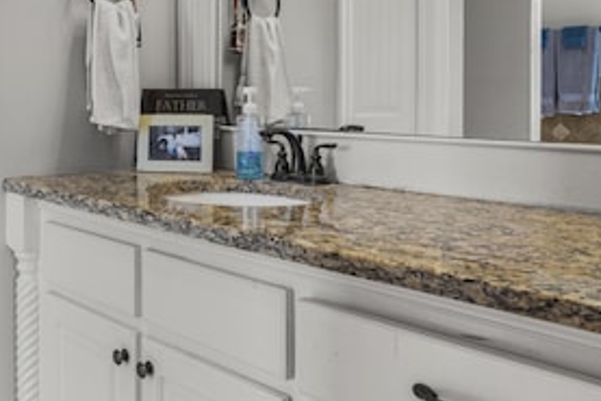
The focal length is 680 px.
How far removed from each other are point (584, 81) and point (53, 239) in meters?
1.14

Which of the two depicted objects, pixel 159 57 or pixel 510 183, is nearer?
pixel 510 183

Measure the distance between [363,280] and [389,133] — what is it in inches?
29.4

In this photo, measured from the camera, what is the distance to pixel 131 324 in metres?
1.34

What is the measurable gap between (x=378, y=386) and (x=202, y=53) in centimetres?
124

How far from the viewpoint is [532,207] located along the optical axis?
1.45 meters

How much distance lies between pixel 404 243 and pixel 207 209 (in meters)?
0.40

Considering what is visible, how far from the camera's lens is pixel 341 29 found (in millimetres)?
1749

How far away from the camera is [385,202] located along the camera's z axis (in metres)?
1.47

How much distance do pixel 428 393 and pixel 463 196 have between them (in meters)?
0.70

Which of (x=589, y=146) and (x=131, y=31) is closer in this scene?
(x=589, y=146)

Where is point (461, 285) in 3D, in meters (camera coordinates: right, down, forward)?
(0.18, 0.09, 0.89)

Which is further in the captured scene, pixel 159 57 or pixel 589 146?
pixel 159 57

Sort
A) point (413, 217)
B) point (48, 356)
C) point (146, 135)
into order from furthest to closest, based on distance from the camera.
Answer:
point (146, 135), point (48, 356), point (413, 217)

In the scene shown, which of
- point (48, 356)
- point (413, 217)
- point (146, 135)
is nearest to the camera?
point (413, 217)

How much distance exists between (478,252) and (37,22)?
1225 millimetres

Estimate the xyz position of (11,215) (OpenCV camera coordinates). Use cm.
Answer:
(-72, 4, 163)

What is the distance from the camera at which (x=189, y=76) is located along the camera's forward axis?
6.54 ft

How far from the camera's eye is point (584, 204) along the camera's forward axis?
4.60 feet

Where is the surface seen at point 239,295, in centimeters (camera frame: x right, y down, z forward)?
(-10, 15, 114)

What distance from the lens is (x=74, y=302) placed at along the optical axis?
57.8 inches

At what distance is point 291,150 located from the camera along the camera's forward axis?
174 centimetres

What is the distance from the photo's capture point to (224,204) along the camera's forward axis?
4.70 feet
